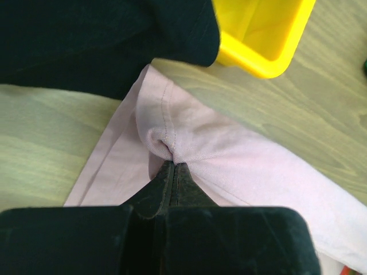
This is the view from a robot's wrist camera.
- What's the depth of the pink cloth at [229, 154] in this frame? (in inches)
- 7.5 in
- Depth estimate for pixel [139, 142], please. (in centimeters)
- 19.6 cm
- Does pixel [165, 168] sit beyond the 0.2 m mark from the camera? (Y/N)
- N
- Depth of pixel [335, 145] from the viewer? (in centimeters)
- 28.7 cm
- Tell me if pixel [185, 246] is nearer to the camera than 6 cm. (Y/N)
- Y
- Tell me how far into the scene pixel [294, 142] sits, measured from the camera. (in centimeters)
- 26.3 cm
